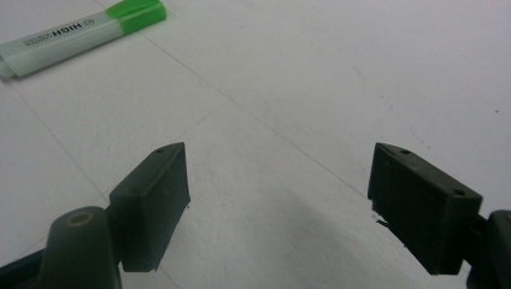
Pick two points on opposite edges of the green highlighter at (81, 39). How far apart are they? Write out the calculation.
Physical span ≈ 2.3 cm
Edge pixels: (75, 20), (85, 50)
Span in pixels = √((85 − 75)² + (50 − 20)²) = 32 px
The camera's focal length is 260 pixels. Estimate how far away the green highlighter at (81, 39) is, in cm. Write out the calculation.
Distance = focal length × physical span ÷ span in pixels = 260 × 2.3 ÷ 32 = 18.7 cm
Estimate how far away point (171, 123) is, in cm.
16.3
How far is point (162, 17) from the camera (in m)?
0.216
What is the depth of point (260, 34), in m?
0.216
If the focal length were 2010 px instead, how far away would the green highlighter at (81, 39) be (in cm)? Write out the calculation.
Distance = focal length × physical span ÷ span in pixels = 2010 × 2.3 ÷ 32 = 144.5 cm
